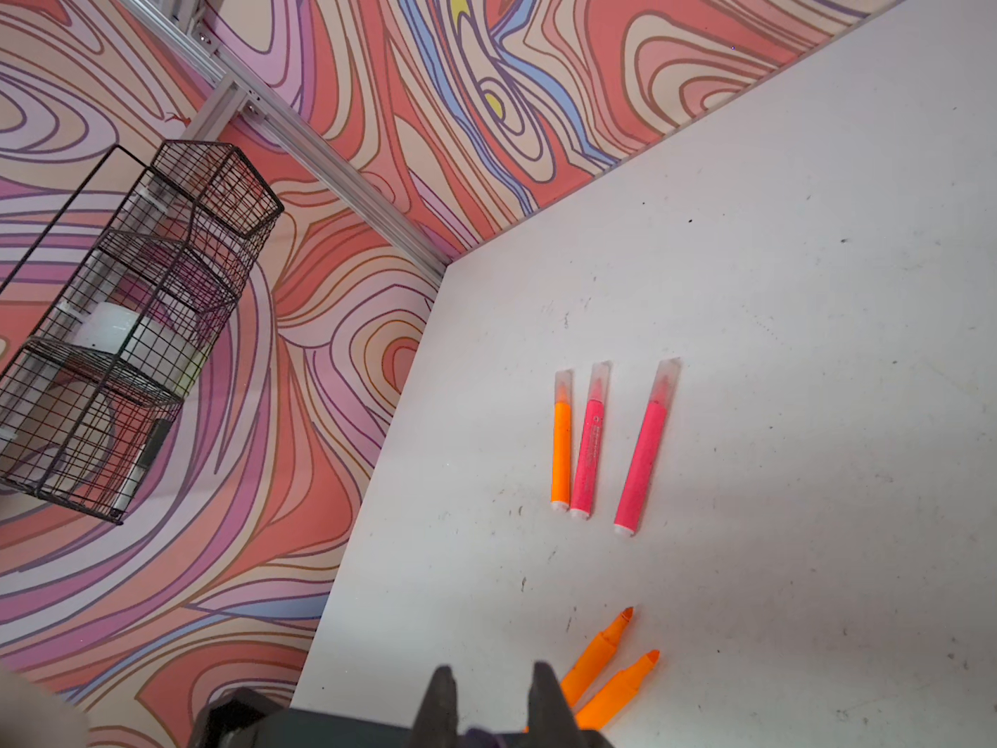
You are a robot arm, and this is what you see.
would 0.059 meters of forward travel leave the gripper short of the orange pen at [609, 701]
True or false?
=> true
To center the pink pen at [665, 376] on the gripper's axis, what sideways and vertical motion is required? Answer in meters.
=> 0.139 meters right; 0.053 meters down
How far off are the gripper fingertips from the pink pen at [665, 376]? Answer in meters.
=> 0.331 meters
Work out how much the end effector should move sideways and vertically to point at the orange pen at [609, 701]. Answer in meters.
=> 0.074 meters right; 0.193 meters down
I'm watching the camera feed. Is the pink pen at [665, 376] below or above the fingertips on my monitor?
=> above
